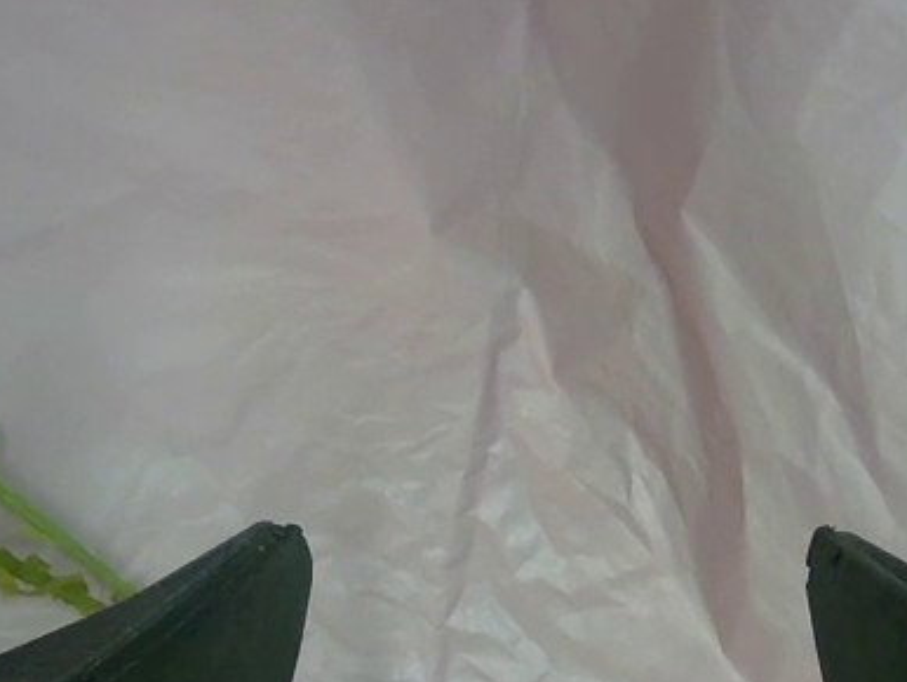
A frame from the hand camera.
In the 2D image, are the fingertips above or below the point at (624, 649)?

The fingertips appear above the point at (624, 649) in the 2D image.

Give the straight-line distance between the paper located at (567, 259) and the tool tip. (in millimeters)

Straight-line range from the fingertips to the paper located at (567, 259): 283 mm.

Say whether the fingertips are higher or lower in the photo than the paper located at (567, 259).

In the photo, the fingertips appear lower than the paper located at (567, 259).

